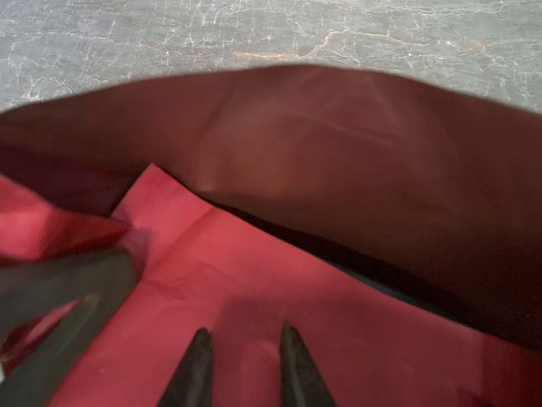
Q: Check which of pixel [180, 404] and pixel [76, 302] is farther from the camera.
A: Pixel [76, 302].
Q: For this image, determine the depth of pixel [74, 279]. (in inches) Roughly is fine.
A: 3 in.
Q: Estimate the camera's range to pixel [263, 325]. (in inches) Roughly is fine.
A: 4 in.
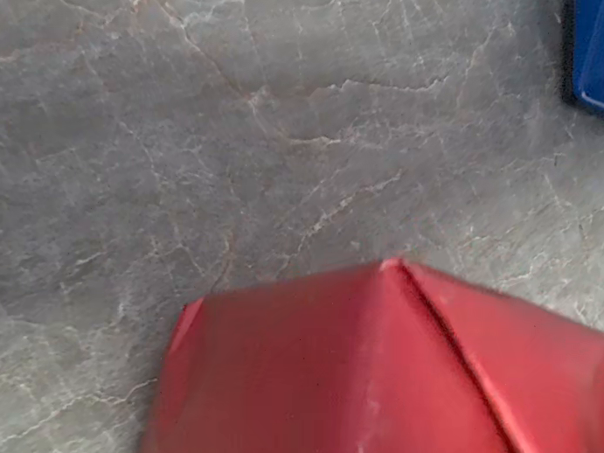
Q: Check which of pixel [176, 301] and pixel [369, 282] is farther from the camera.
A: Pixel [176, 301].
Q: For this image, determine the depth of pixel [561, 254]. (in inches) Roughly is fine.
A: 12 in.
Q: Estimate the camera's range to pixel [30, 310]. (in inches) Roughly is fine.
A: 8 in.
